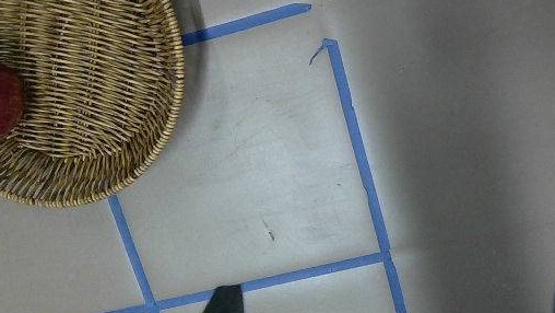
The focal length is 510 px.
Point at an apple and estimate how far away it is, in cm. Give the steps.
Location: (7, 81)
Edge pixels: (8, 68), (8, 132)
Span in pixels = 132 - 68 = 64 px
Real span ≈ 5.4 cm
Depth = focal length × real span / span in pixels = 510 × 5.4 / 64 = 43.0 cm
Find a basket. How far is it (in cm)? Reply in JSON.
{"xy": [86, 29], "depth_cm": 43.3}
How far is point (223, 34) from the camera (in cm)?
43.4
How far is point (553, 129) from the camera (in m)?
0.437
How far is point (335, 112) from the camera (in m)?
0.443
